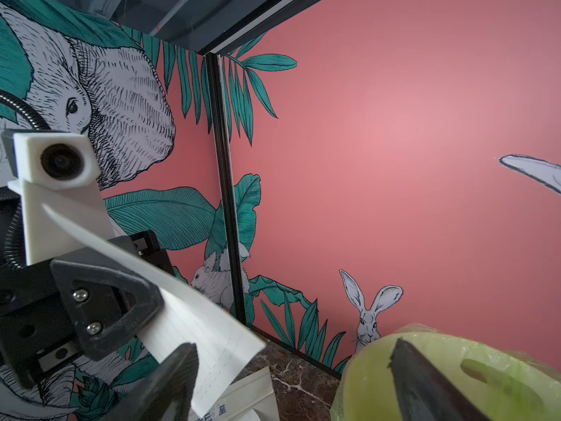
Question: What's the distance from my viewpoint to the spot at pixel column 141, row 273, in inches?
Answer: roughly 5.4 in

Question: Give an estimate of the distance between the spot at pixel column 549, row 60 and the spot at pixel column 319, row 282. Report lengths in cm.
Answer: roughly 62.3 cm

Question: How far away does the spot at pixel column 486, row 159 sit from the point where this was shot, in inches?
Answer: roughly 16.4 in

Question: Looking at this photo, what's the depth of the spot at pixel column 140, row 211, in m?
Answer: roughly 0.697 m

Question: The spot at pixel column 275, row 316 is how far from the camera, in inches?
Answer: roughly 33.1 in

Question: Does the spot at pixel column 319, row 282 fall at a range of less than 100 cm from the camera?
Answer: yes

